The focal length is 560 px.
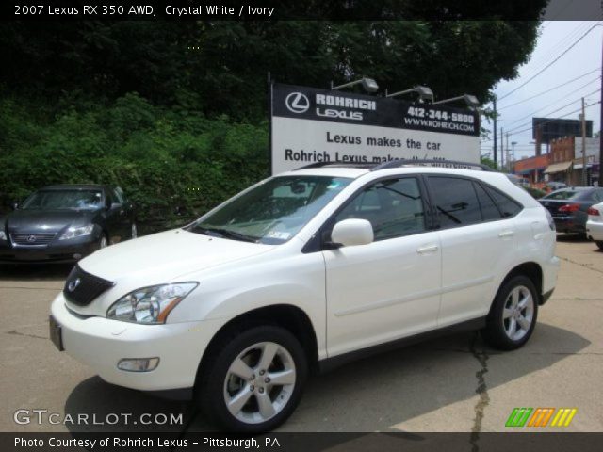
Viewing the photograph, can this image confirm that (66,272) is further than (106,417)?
Yes

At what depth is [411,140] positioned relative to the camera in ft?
41.4

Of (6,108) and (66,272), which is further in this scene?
(6,108)

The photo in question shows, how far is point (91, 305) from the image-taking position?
3.37m

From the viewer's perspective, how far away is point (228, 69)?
1925 cm

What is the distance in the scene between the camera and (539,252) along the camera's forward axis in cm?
512

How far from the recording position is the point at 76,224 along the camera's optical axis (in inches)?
339

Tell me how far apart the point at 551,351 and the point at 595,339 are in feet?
2.36

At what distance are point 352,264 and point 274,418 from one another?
1109mm

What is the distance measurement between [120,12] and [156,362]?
56.2ft

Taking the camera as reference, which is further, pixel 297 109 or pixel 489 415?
pixel 297 109

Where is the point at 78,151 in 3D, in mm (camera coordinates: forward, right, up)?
(12375, -4907, 1649)

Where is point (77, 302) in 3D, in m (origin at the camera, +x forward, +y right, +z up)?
(3.49, -1.39, -0.48)

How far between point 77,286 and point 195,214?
9194mm

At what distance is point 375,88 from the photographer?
12172mm

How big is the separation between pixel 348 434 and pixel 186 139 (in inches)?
473

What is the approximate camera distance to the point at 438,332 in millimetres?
4395

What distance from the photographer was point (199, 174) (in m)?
13.1

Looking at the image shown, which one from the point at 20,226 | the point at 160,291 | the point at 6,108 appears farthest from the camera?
the point at 6,108

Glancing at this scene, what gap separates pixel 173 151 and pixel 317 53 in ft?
26.2

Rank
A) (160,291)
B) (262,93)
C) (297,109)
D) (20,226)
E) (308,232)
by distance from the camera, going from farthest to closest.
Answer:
(262,93) > (297,109) > (20,226) > (308,232) > (160,291)

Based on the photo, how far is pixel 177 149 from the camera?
13766mm

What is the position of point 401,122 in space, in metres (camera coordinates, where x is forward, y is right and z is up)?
(12.33, 2.20, 2.26)
